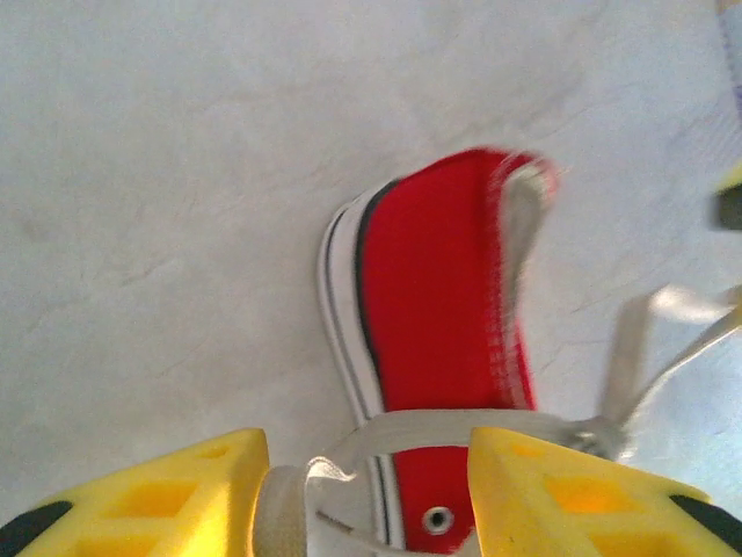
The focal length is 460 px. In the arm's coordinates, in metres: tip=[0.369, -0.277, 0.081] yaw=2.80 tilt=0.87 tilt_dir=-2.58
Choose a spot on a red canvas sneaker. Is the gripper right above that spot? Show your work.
Red canvas sneaker: pixel (423, 255)
Where the gripper would land: (250, 423)
Gap right in the image ≈ 0.031 m
Gap up in the image ≈ 0.048 m
Image right, in the arm's axes = (cos(yaw), sin(yaw)) = (cos(2.80), sin(2.80)) = (-0.942, 0.335)
Image up, in the arm's axes = (-sin(yaw), cos(yaw)) = (-0.335, -0.942)
Move = gap right × image right + gap up × image up = 0.031 × (-0.942, 0.335) + 0.048 × (-0.335, -0.942) = (-0.045, -0.035) m
Goal = tip + move = (0.369, -0.277) + (-0.045, -0.035) = (0.324, -0.312) m
Distance to move = √((-0.045)² + (-0.035)²) = 0.057 m
Lined up (within 0.02 m)? 0.057 ≥ 0.02, so no
